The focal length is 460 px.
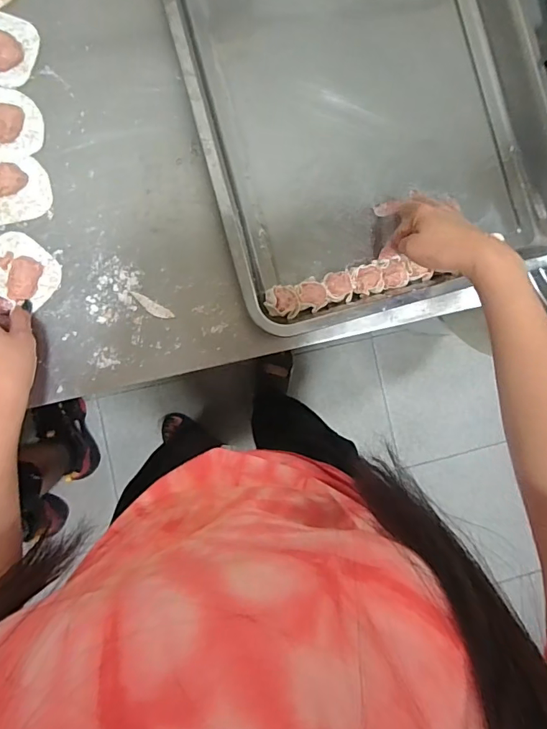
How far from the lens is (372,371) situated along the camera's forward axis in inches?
52.58

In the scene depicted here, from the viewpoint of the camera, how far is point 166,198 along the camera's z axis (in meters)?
0.486

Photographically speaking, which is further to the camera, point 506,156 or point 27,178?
point 506,156

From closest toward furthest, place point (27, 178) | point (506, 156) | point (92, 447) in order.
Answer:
point (27, 178), point (506, 156), point (92, 447)

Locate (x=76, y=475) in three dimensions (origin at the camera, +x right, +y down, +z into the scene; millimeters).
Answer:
(-484, 260, 1162)

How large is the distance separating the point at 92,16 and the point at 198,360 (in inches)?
15.49

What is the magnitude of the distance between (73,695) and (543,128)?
0.623 metres

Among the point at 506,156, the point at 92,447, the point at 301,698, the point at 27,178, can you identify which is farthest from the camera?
the point at 92,447

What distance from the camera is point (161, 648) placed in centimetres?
17.4

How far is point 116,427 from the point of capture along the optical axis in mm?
1227

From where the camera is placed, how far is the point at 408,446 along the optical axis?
1377 mm

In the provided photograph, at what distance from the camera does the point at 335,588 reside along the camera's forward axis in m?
0.185

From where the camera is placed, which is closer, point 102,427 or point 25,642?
point 25,642

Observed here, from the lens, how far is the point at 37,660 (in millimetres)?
175

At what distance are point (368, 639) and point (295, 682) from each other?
2.9 centimetres

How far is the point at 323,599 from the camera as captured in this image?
182mm

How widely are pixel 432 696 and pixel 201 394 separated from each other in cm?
114.9

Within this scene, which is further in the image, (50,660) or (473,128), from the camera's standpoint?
(473,128)

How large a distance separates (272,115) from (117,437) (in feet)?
3.143

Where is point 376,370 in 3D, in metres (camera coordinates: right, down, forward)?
(0.303, 0.004, 1.336)

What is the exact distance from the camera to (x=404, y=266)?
1.599 ft

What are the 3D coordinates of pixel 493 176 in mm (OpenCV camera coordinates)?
(266, -232, 529)

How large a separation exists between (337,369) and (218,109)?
93.3 centimetres
